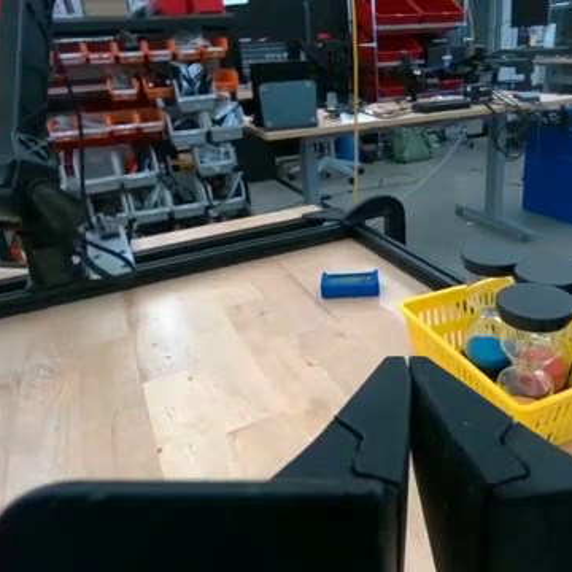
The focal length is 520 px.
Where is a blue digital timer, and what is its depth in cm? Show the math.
Location: (358, 285)
Edge pixels: (321, 285), (378, 282)
Size in pixels = √((378 - 321)² + (285 - 282)²) = 57 px
Actual size ≈ 6.1 cm
Depth = focal length · actual size / size in pixels = 520 · 6.1 / 57 = 55.6 cm
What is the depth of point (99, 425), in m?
0.384
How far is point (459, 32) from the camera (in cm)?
469.0
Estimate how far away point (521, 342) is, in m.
0.310
